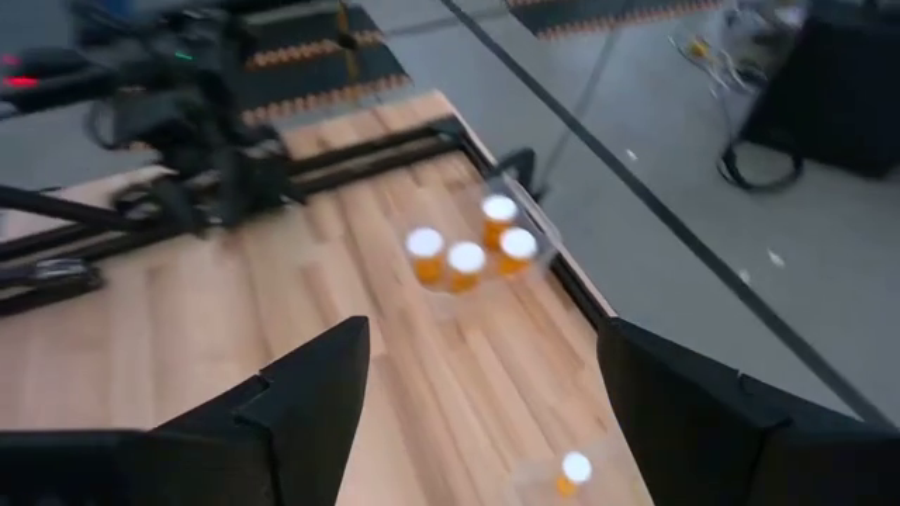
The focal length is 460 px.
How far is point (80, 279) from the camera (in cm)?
59.9
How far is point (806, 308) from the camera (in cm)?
161.1
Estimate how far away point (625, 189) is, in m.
1.98
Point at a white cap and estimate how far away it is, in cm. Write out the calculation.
Pixel: (467, 253)
Edge pixels: (447, 257), (484, 257)
Size in pixels = 484 - 447 = 37 px
True size ≈ 4.6 cm
Depth = focal length · true size / size in pixels = 460 · 4.6 / 37 = 57.2 cm
